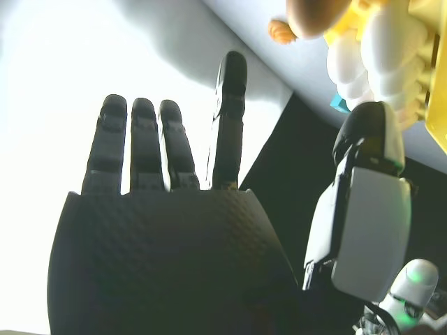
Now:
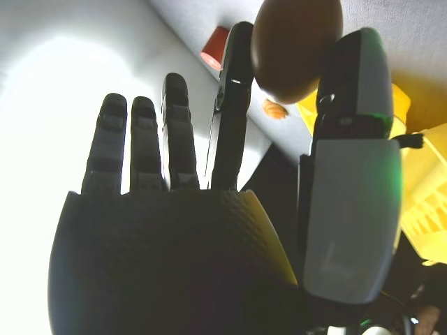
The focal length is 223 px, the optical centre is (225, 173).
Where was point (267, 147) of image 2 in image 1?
[288, 98]
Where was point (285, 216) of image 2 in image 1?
[314, 172]
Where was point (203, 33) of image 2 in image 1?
out of view
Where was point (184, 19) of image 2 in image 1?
out of view
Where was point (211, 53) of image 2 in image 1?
out of view
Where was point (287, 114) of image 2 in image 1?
[297, 34]
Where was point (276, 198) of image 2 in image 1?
[304, 155]
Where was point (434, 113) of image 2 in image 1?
out of view
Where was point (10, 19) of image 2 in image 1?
out of view
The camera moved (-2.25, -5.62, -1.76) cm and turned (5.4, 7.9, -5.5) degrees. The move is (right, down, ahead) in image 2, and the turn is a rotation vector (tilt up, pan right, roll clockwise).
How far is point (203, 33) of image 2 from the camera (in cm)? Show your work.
Match in image 1: out of view, so can't triangulate
Depth by eye ≈ 25.5 cm
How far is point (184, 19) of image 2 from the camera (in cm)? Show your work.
Match in image 1: out of view, so can't triangulate
Depth by eye ≈ 24.9 cm
